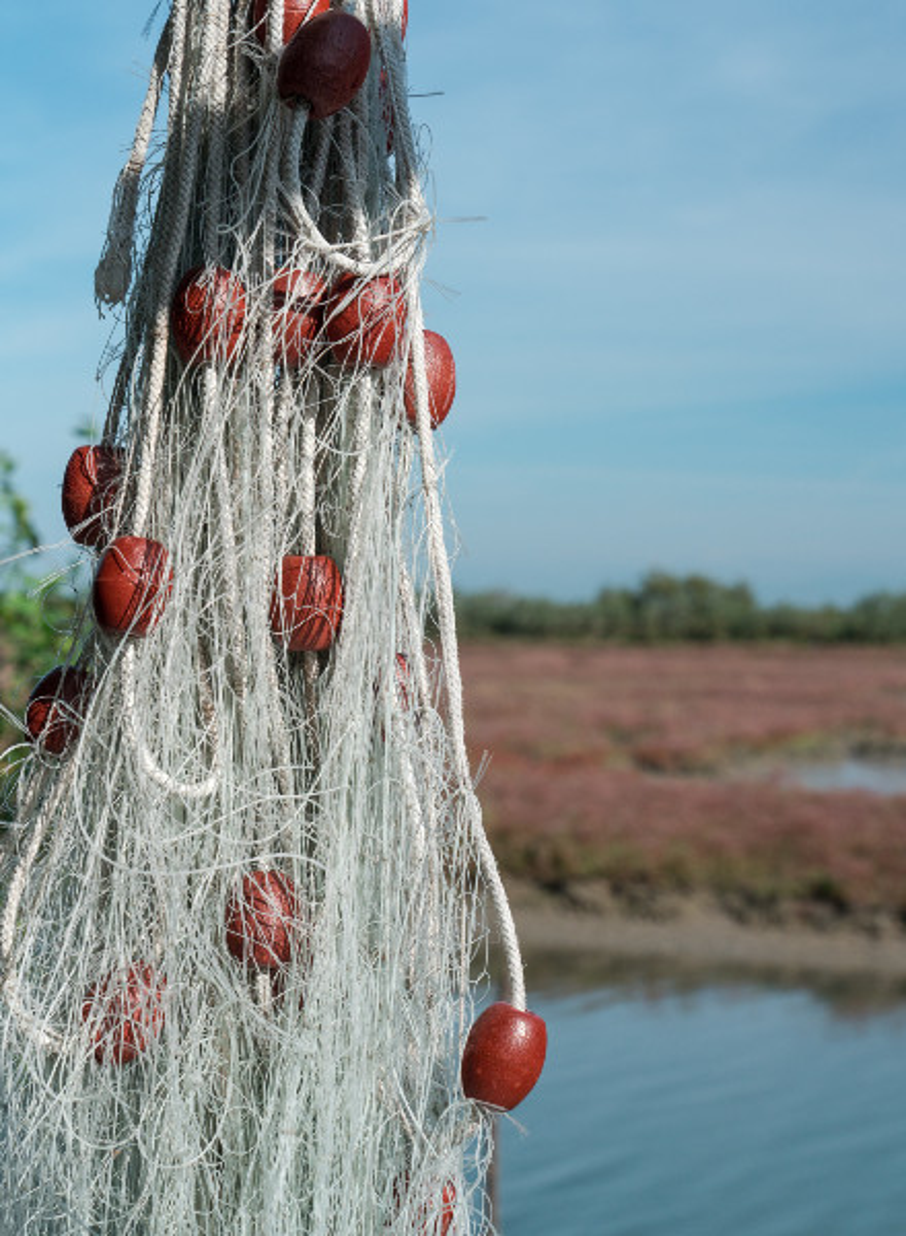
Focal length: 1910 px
A grasp on the dark red float at pixel x=324, y=62 requires a jaw opening of about 4.7 centimeters.
